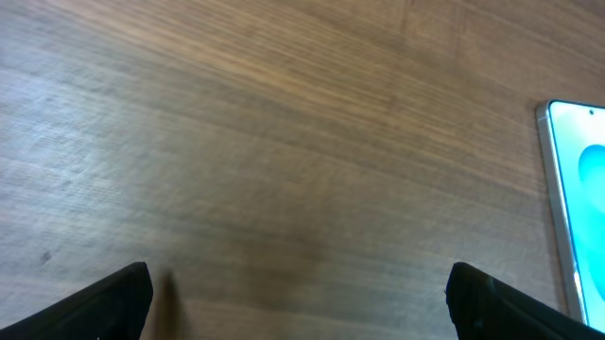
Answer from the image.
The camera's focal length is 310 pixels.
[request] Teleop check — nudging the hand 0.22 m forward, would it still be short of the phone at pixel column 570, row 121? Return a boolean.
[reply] False
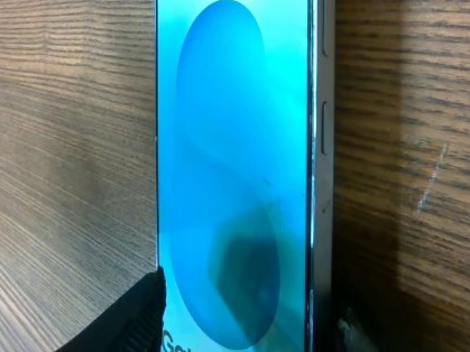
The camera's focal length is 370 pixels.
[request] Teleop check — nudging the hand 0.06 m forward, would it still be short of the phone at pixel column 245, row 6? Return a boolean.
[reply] False
